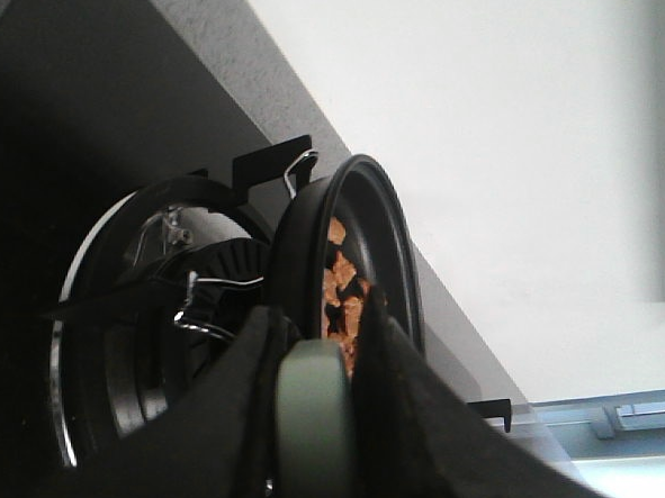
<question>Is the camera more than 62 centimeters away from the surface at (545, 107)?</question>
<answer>No.</answer>
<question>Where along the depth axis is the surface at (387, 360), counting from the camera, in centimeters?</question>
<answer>9.8 centimeters.</answer>
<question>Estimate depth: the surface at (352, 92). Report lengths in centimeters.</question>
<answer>47.2 centimeters.</answer>
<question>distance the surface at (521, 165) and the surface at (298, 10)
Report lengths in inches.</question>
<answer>10.6 inches.</answer>
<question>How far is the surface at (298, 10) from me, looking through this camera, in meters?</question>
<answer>0.408 meters.</answer>
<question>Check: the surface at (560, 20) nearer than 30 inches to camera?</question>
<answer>Yes.</answer>
